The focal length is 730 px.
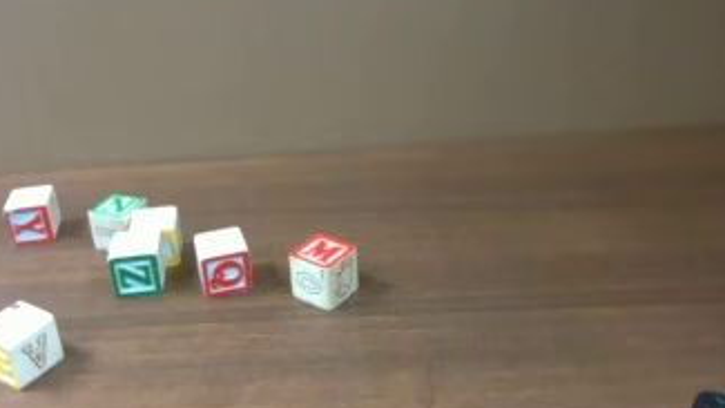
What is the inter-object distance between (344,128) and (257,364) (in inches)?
11.26

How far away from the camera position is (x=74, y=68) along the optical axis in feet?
1.903

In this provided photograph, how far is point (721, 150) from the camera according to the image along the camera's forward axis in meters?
0.607

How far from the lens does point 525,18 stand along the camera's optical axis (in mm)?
596

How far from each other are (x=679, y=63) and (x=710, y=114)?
63mm

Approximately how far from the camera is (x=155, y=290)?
1.470 ft

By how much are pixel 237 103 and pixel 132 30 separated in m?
0.104

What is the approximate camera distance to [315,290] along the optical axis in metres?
0.429

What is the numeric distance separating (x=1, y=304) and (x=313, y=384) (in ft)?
0.702

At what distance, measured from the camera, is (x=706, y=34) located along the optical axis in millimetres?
616

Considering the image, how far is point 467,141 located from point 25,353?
15.72 inches

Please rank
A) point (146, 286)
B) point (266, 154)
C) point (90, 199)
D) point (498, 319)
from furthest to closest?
point (266, 154), point (90, 199), point (146, 286), point (498, 319)

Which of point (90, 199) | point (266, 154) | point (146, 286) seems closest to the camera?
point (146, 286)

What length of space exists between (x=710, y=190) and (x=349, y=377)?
0.328m

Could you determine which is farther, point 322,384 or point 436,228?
point 436,228

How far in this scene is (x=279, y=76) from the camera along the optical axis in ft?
1.968

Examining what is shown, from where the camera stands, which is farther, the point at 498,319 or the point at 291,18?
the point at 291,18

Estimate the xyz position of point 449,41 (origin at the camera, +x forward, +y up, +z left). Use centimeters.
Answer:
(59.8, 13.6, -7.2)

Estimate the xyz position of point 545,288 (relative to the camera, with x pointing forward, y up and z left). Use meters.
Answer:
(0.442, -0.050, -0.109)

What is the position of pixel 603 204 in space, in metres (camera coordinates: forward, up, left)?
(0.532, 0.001, -0.174)

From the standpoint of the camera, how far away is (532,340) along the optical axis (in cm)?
40.0

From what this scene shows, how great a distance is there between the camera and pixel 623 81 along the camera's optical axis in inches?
24.86

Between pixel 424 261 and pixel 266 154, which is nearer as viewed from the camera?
pixel 424 261
